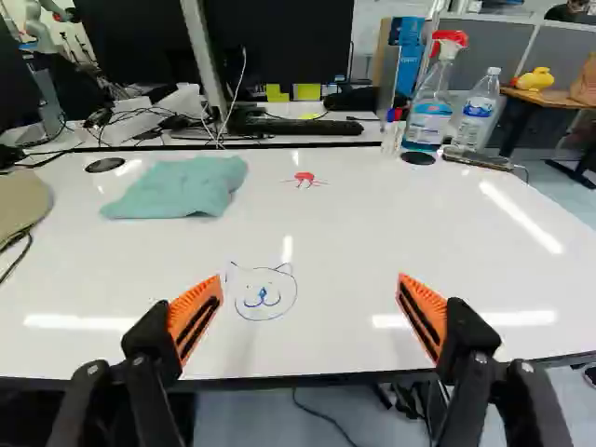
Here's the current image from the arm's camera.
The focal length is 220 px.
How far is the spray bottle located at column 430, row 112 located from the towel located at column 178, row 189? Roughly is fine. Say it as you would aloud. -> Sixty-three centimetres.
Quick check: how far is the blue cat-face drawing located at column 263, row 293 from the small red drawing located at column 304, row 178? Roughly is fine. Say it as you would aloud. -> Thirty-one centimetres.
Distance of the point at column 216, row 278 relative to the point at column 354, row 247? Roughly is fine. Say it as you would aloud. -> Twenty-two centimetres.
Figure out the depth difference between the spray bottle located at column 430, row 112 and the closer point at column 354, row 247
Roughly is fine. Say it as you would aloud. -> Twenty-three centimetres.
The blue cat-face drawing located at column 263, row 293 vs the towel located at column 178, row 189, which is nearer the lens? -> The blue cat-face drawing.
quick check: the point at column 304, row 144 or the small red drawing located at column 304, row 178 closer to cam? -> The small red drawing located at column 304, row 178.
Can you tell me which is farther away, the point at column 63, row 244 or the point at column 216, row 278? -> The point at column 63, row 244.
Is it the case that the point at column 277, row 300 is closer to the camera than the point at column 361, row 69? Answer yes or no. -> Yes.
